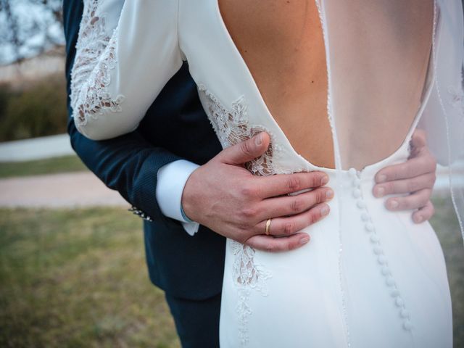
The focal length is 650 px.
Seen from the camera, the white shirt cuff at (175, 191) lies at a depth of 814 mm.
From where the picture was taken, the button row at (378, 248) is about 707 mm away.
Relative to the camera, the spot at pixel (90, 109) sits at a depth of 796 mm.
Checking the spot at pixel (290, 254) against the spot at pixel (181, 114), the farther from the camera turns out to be the spot at pixel (181, 114).
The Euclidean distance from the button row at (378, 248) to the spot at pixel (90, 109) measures 377 mm.
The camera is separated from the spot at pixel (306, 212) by 713 mm.
